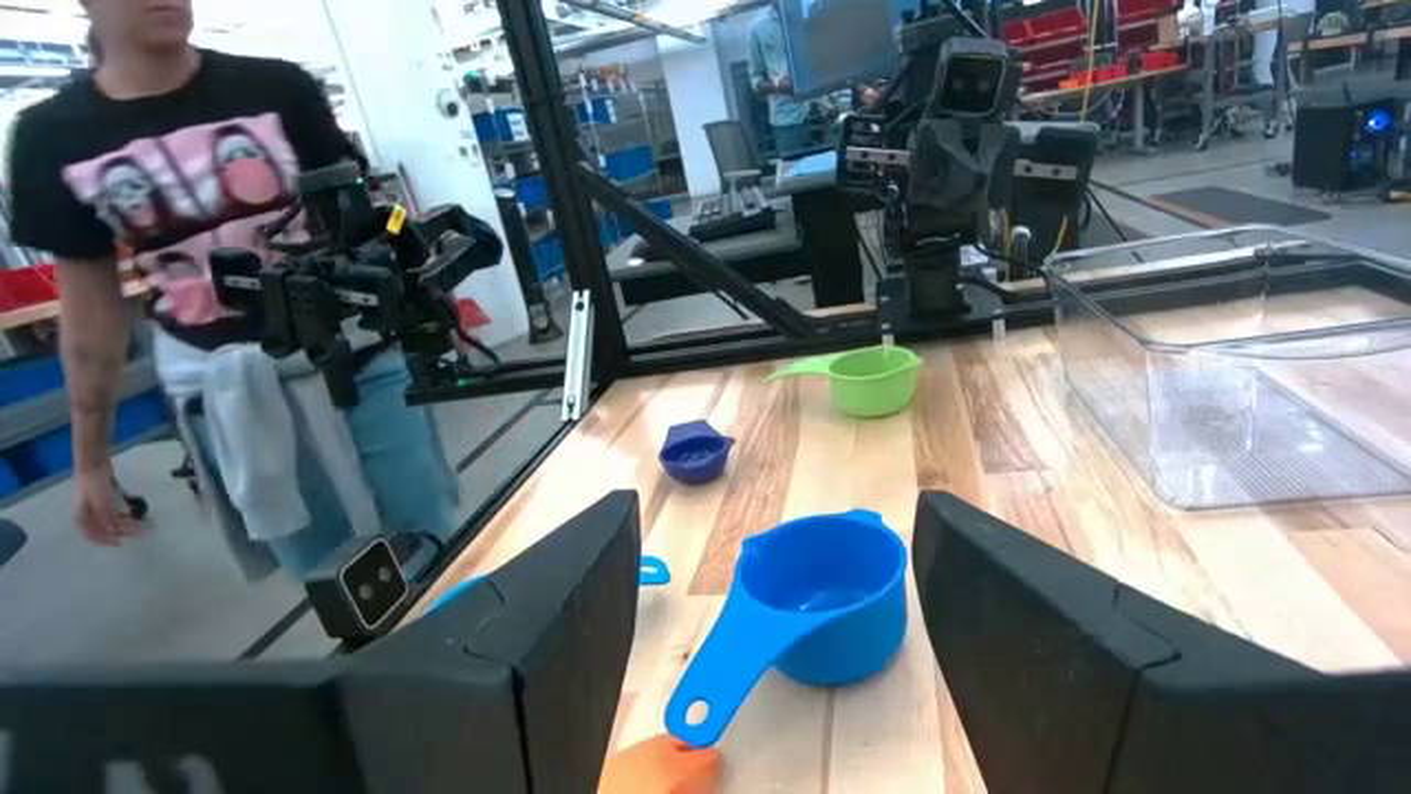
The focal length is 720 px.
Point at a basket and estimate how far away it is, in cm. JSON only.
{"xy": [1271, 387], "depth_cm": 36.7}
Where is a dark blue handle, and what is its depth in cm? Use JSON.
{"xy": [757, 631], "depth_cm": 28.6}
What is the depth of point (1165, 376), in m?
0.363
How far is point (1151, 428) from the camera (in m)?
0.380
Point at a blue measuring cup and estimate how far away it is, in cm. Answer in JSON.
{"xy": [810, 620], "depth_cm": 28.5}
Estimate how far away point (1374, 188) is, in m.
3.141
